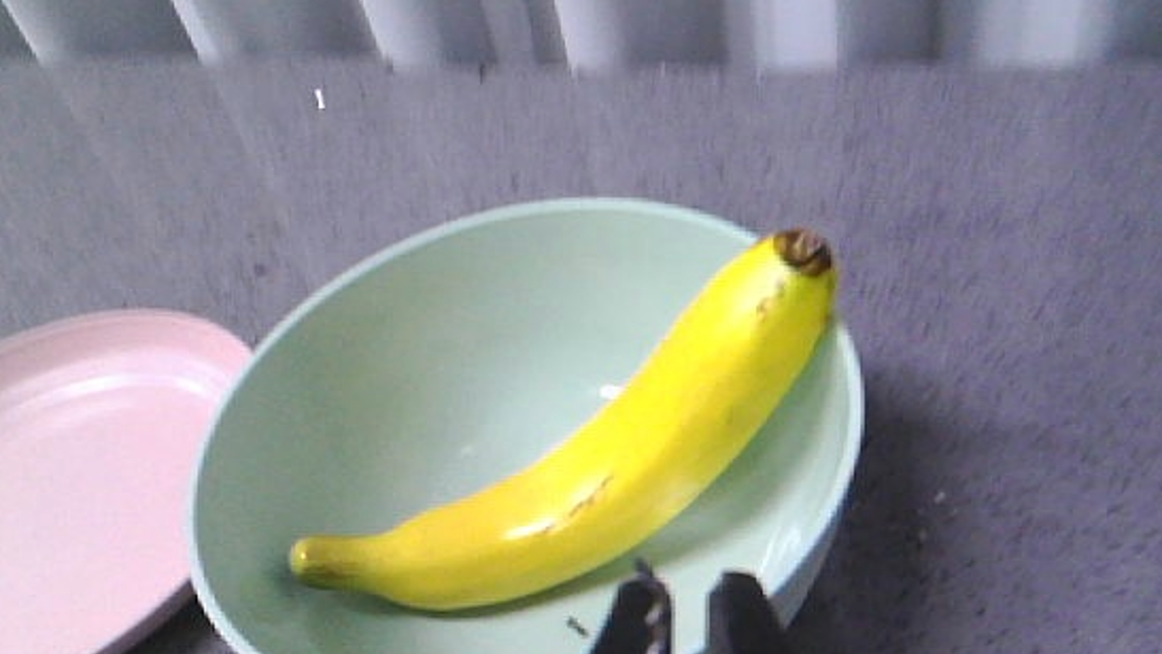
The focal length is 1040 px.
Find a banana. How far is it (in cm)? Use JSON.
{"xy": [648, 453], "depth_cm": 32.1}
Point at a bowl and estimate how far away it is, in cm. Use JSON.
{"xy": [445, 359], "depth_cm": 38.0}
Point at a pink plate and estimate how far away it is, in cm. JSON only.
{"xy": [100, 400], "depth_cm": 46.4}
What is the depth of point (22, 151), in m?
0.651
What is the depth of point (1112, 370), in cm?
40.6
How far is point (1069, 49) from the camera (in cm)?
56.3
